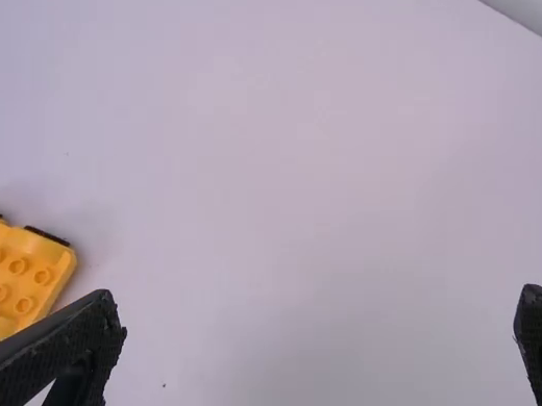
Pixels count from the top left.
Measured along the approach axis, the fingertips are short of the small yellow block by 10.7 centimetres.
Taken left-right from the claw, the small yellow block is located 16.3 centimetres left.
